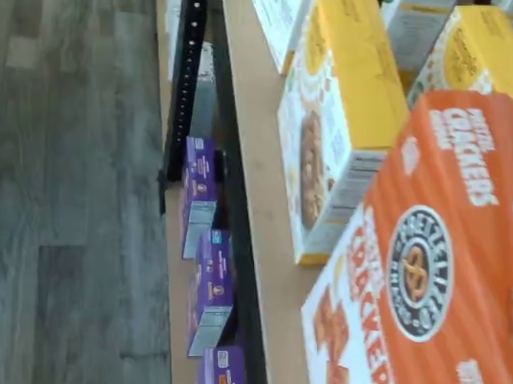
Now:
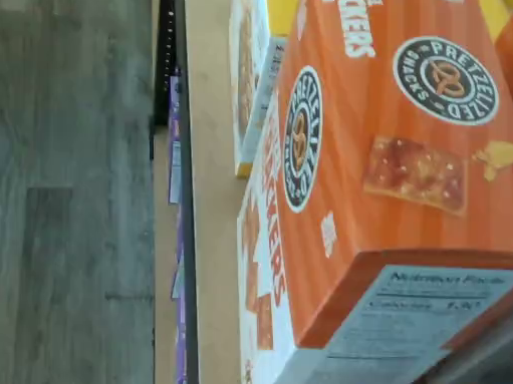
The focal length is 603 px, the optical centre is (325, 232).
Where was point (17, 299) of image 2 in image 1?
[32, 360]
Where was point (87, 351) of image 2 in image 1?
out of view
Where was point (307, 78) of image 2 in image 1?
[425, 217]
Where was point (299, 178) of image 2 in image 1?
[417, 310]
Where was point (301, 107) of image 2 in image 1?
[417, 242]
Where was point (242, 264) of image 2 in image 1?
[317, 360]
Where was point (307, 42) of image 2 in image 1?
[422, 182]
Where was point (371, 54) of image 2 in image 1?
[494, 202]
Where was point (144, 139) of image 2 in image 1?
[154, 193]
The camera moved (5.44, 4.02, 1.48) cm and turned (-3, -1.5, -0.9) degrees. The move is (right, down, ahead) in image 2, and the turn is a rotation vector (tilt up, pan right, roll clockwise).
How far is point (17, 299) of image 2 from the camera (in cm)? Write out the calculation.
Match in image 1: (32, 360)
Lens distortion: small
Corrected for the turn = (32, 360) rotated by (3, 1.5, 0.9) degrees = (52, 322)
Parallax in x = 52 - 17 = 35 px
Pixels from centre = 52 - 325 = -273 px
Depth = (focal length * move right - pixels from centre * move ahead) / parallax = (603 * 5.44 - (-273) * 1.48) / 35 = (3280.32 - (-404.04)) / 35 = 3684.36 / 35 = 105.3 cm
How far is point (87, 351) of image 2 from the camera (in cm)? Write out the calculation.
Match in image 1: out of view, so can't triangulate
Depth by eye ~ 103.8 cm
